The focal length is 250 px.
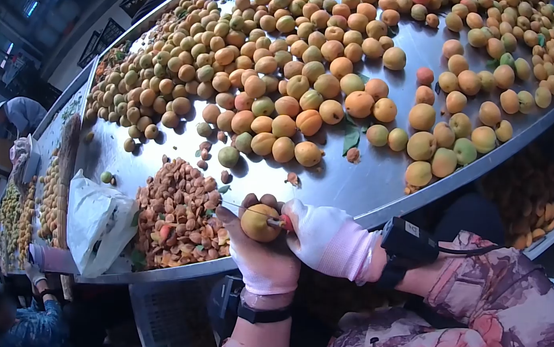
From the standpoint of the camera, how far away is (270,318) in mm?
287

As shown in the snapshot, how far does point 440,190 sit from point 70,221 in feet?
2.60

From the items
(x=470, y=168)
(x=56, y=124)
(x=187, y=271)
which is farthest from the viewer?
(x=56, y=124)

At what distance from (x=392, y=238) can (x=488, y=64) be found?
51.8 cm

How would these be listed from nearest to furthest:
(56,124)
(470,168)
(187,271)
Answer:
(470,168) → (187,271) → (56,124)

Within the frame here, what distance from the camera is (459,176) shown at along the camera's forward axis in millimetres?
317

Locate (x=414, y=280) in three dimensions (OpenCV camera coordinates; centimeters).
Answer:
(15.9, 13.2, 23.8)

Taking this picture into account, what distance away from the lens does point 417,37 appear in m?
0.47

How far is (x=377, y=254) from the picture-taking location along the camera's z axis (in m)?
0.27

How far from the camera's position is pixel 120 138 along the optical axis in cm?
70.8

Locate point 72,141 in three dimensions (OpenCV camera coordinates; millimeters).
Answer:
(-767, -91, 675)

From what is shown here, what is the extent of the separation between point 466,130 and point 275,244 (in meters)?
0.39

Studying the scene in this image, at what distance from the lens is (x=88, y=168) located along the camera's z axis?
730 millimetres

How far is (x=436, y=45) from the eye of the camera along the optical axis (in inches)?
17.39

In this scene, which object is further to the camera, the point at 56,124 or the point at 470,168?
the point at 56,124

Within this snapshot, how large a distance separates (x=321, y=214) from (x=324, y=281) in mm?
285

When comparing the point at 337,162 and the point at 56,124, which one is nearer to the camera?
the point at 337,162

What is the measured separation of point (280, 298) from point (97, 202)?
1.511 ft

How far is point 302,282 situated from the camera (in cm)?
50.0

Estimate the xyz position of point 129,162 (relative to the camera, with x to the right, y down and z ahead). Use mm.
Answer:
(-456, -21, 661)

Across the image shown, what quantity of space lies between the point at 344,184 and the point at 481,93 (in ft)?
1.23

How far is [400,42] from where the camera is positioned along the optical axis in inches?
19.03
